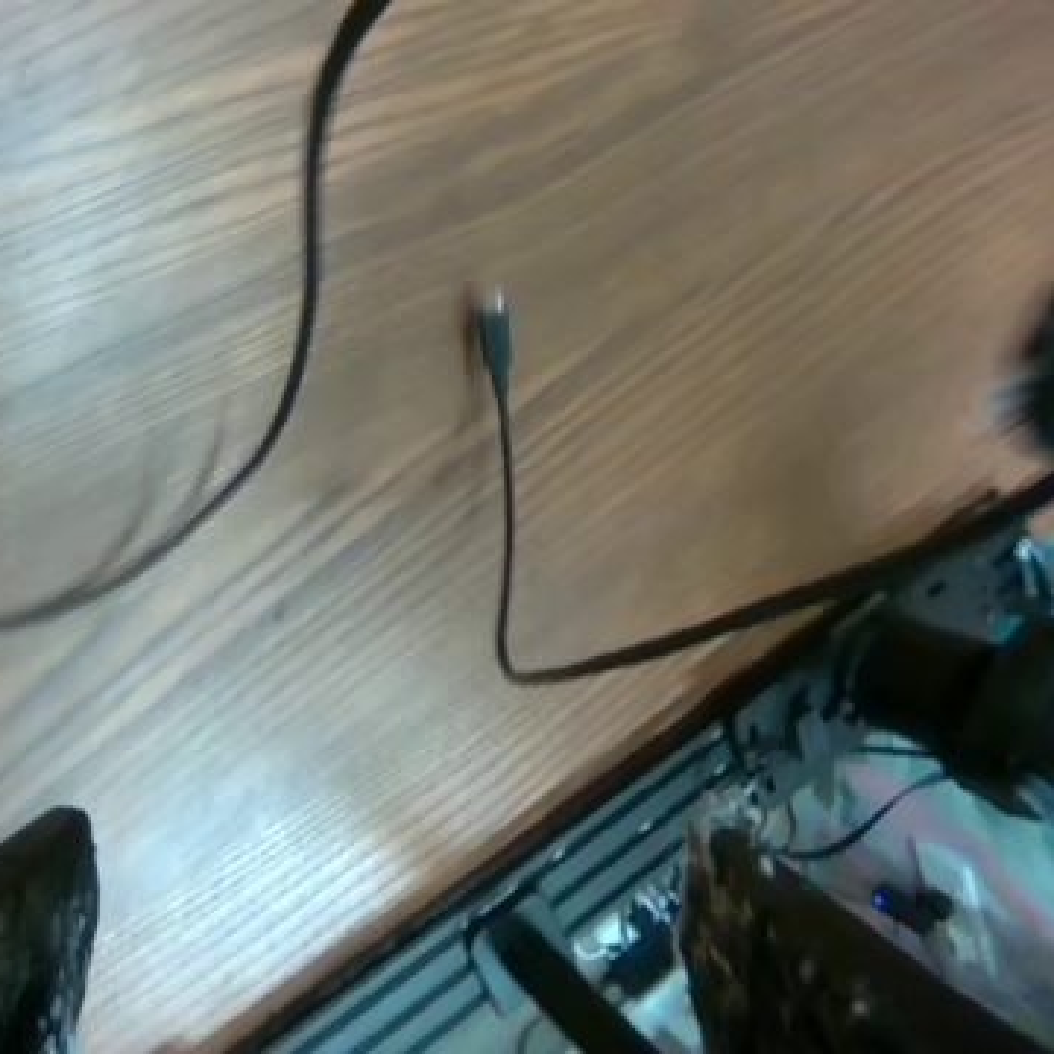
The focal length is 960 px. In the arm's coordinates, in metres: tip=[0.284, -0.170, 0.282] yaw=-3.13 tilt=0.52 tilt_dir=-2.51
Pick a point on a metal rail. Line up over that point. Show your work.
Metal rail: at (639, 850)
Going straight down, the gripper lands at: (73, 497)
Error right in the picture ≈ 0.266 m
Error up in the picture ≈ -0.191 m
Picture right, in the arm's axes = (cos(yaw), sin(yaw)) = (cos(-3.13), sin(-3.13)) = (-1.000, -0.012)
Picture up, in the arm's axes = (-sin(yaw), cos(yaw)) = (0.012, -1.000)
Move = error right · picture right + error up · picture up = 0.266 · (-1.000, -0.012) + (-0.191) · (0.012, -1.000) = (-0.268, 0.188) m
Goal = tip + move = (0.284, -0.170) + (-0.268, 0.188) = (0.016, 0.018) m
Length of the move = √((-0.268)² + 0.188²) = 0.327 m
Lined up before moving (within 0.02 m)? 0.327 ≥ 0.02, so no
